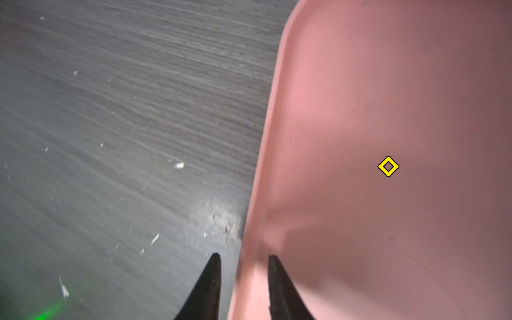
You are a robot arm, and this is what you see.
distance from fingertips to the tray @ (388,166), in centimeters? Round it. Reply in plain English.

approx 9 centimeters

